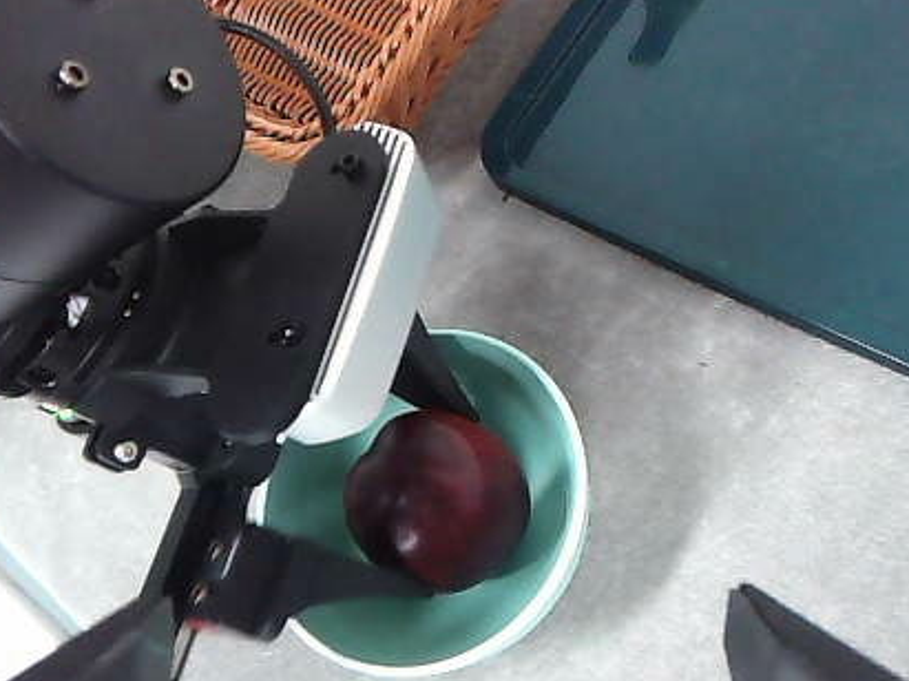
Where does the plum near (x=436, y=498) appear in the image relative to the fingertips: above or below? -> Above
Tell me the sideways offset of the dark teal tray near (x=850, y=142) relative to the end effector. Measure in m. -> Right 0.152m
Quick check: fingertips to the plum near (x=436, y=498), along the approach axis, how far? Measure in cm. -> About 16.7cm
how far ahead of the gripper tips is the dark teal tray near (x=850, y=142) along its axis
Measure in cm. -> About 28.2cm
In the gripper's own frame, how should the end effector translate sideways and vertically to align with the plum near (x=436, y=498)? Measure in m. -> Left 0.004m and down 0.072m
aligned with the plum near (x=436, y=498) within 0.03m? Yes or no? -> No
